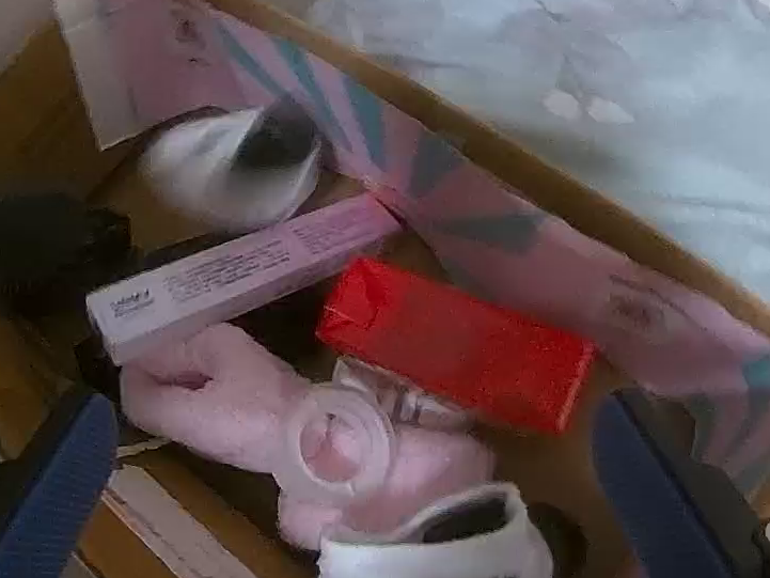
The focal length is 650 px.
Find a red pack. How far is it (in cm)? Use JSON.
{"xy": [518, 369], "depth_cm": 18.9}
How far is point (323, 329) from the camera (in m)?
0.202
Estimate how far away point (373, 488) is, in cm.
18.2
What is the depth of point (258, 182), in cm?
25.0
